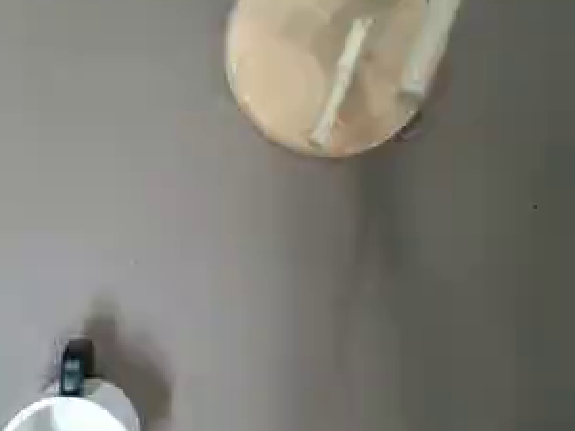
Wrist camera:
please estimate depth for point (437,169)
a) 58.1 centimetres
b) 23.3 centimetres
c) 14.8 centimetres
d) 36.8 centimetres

a

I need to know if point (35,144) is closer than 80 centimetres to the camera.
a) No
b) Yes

b

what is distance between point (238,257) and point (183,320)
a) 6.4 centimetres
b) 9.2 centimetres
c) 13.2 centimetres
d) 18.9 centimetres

a

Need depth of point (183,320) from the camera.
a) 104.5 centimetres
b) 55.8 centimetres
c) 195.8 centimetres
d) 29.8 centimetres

b

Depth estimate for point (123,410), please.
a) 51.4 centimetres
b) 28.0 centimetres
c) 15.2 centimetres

a

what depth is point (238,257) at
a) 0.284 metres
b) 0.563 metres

b

